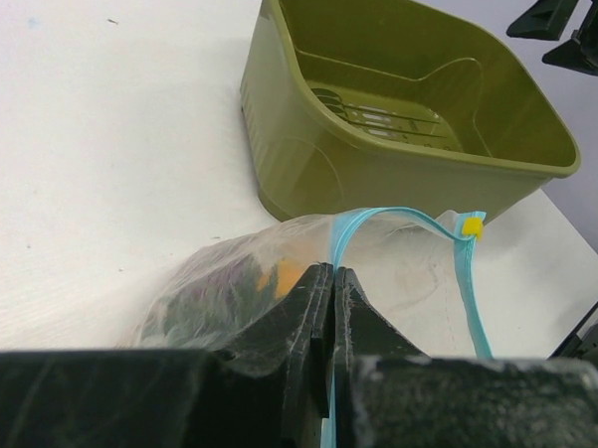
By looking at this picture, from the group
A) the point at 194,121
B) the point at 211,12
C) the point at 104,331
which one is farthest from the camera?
the point at 211,12

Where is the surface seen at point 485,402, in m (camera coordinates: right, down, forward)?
(0.014, 0.013, 0.030)

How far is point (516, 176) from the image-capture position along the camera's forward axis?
1.378ft

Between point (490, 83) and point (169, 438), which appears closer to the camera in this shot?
point (169, 438)

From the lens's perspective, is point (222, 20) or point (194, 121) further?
point (222, 20)

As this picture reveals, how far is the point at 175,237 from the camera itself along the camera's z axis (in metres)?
0.42

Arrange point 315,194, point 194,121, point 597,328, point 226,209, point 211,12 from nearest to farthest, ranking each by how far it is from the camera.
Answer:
point 315,194
point 226,209
point 194,121
point 597,328
point 211,12

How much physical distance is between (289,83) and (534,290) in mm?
448

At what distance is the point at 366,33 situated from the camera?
0.57 metres

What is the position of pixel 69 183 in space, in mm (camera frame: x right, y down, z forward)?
(-206, -37, 414)

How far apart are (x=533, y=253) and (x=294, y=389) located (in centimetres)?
66.0

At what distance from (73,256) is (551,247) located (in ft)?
2.12

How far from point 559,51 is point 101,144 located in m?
0.54

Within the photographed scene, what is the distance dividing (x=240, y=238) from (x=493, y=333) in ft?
1.05

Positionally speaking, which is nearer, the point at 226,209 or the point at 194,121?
the point at 226,209

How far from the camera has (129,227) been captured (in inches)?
16.15

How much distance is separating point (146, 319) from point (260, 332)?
302 millimetres

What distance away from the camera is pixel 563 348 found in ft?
1.73

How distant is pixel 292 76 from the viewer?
35.8cm

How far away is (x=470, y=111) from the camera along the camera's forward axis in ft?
2.09

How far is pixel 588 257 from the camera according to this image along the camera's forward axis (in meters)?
0.67

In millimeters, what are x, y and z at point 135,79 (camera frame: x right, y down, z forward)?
(-184, -165, 516)

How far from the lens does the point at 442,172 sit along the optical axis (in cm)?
38.6
